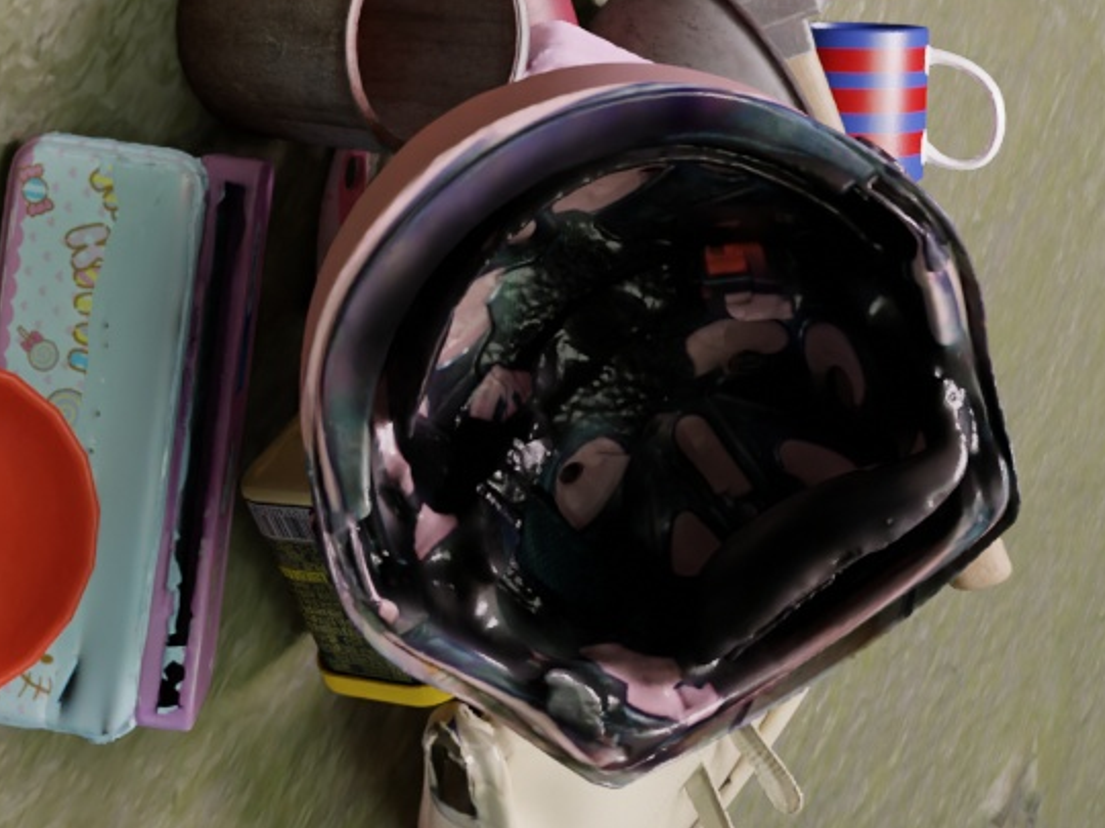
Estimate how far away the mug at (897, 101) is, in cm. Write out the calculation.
Endpoints: (812, 25), (996, 157)
Physical span ≈ 11.3 cm
Apparent span = √((996 − 812)² + (157 − 25)²) = 226 px
Focal length ≈ 1880 px
Depth = focal length × physical span / apparent span = 1880 × 11.3 / 226 = 94.0 cm
